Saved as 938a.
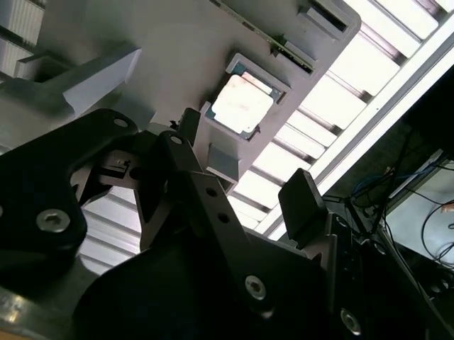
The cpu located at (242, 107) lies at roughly 0.242 m from the camera.
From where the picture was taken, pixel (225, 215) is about 0.081 m away.
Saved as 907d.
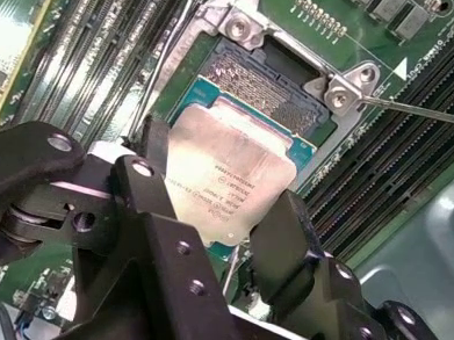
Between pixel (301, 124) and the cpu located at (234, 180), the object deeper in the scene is pixel (301, 124).
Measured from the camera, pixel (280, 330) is 0.092 m away.
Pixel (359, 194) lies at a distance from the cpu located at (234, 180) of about 0.075 m.
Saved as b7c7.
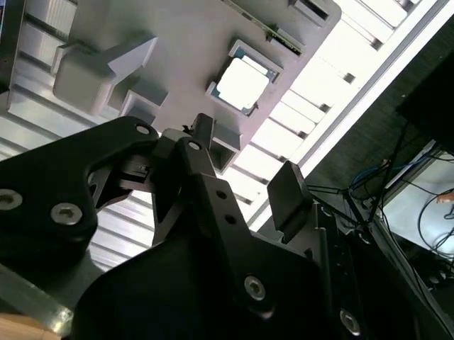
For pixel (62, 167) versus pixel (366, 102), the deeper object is pixel (366, 102).
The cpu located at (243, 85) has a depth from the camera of 0.285 m.
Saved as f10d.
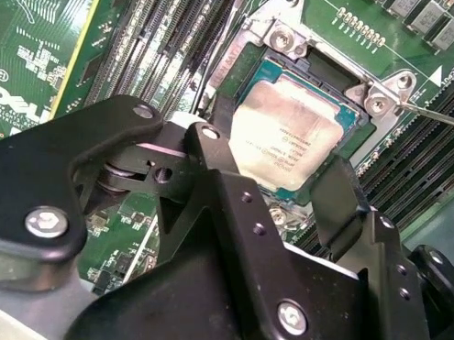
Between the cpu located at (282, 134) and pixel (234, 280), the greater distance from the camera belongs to the cpu located at (282, 134).
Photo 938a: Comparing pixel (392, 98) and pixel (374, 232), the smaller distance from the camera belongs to pixel (392, 98).
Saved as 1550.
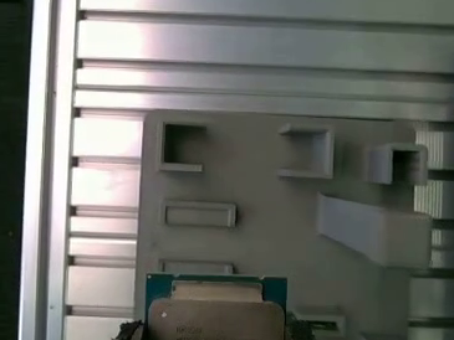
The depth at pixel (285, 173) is 0.369 m.
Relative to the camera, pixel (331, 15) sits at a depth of 0.405 m.
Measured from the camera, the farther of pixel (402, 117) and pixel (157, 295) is pixel (402, 117).
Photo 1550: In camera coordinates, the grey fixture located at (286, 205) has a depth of 0.398 m.
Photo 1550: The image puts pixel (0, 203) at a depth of 1.189 m.
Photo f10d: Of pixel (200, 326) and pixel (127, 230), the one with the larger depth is pixel (127, 230).
